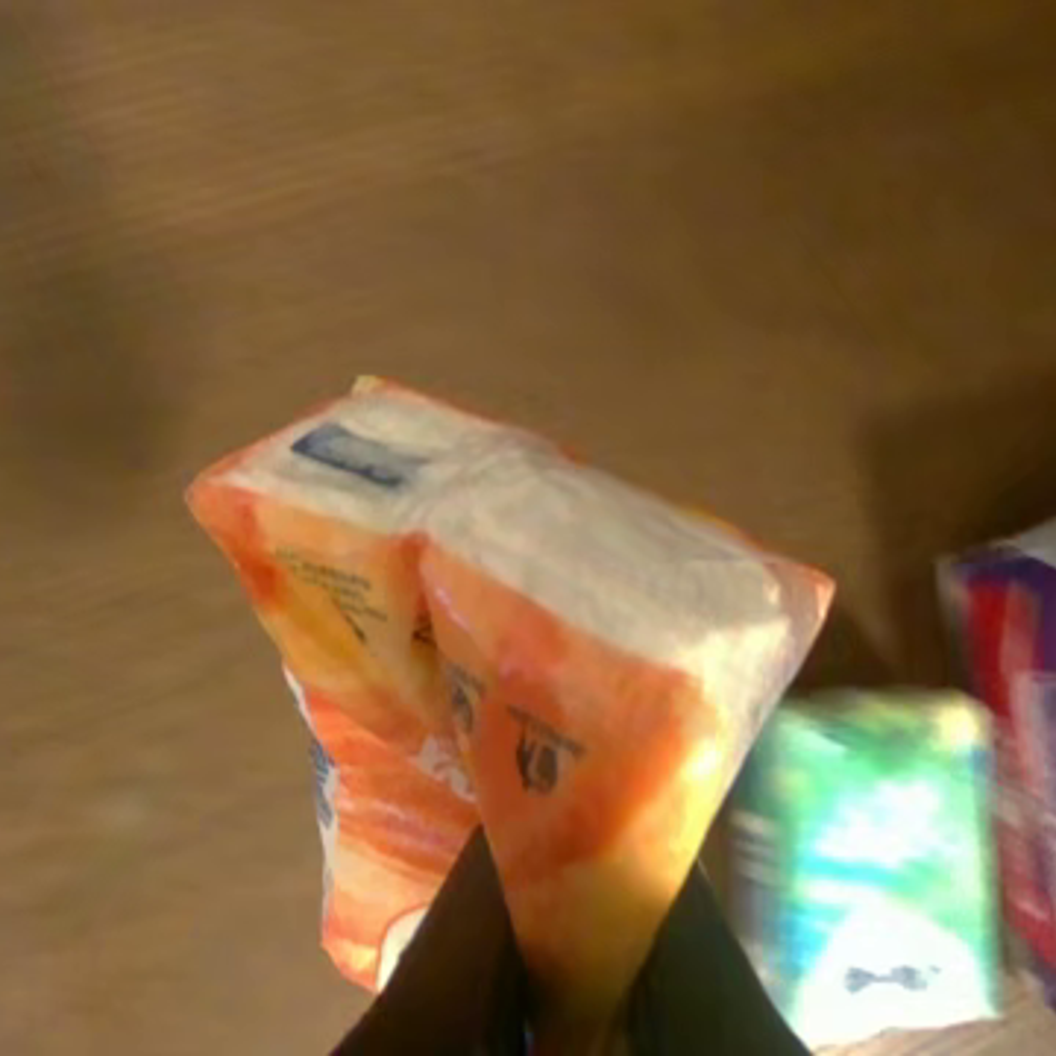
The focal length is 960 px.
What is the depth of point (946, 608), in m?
0.25
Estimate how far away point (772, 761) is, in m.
0.21
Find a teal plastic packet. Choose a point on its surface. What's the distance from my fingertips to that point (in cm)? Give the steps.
Where the fingertips would meet: at (564, 876), depth ≈ 9.5 cm
Teal plastic packet: at (863, 796), depth ≈ 20.8 cm
Forward = object depth − fingertip depth = 20.8 − 9.5 = 11.3 cm
Right of the fingertips ≈ 6.5 cm
Down from the fingertips ≈ 2.4 cm
Total distance = √(forward² + right² + down²) = √(11.3² + 6.5² + 2.4²) = 13.3 cm
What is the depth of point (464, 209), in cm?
21.5
